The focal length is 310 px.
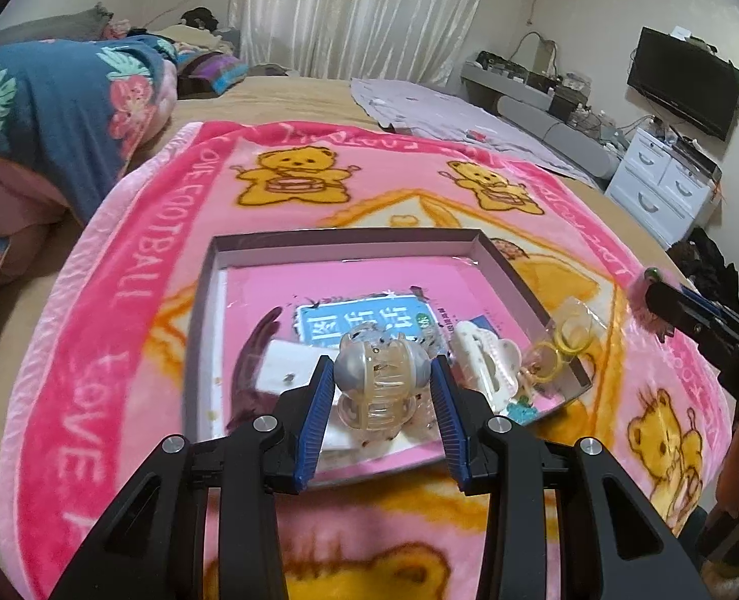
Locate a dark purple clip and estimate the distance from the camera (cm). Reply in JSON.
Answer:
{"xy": [259, 348], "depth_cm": 20.2}

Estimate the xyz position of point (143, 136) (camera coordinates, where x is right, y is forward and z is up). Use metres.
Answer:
(-0.463, 0.444, 0.324)

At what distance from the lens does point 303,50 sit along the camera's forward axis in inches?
73.40

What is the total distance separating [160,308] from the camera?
24.7cm

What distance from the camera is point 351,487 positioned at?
175 millimetres

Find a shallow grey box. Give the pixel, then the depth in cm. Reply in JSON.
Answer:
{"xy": [346, 236], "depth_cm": 31.7}

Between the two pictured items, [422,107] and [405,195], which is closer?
[405,195]

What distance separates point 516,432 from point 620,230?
0.815 meters

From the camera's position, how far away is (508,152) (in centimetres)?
77.3

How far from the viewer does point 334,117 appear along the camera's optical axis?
2.461 feet

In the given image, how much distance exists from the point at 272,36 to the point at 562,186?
241.4 centimetres

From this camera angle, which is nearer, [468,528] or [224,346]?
[468,528]

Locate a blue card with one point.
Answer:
(359,317)

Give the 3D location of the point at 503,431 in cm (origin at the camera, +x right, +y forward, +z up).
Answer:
(3.5, 7.3, -3.6)

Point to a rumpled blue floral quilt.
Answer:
(66, 119)

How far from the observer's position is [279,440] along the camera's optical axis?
0.248ft

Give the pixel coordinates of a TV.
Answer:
(684, 81)

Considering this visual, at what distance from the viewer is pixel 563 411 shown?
23.6 centimetres

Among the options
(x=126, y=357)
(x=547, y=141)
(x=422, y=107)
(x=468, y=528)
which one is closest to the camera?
(x=468, y=528)

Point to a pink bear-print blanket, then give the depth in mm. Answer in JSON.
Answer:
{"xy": [143, 292], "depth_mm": 254}

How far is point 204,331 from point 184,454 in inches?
6.99

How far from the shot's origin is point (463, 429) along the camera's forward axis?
0.078m

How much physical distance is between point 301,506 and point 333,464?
0.036 metres
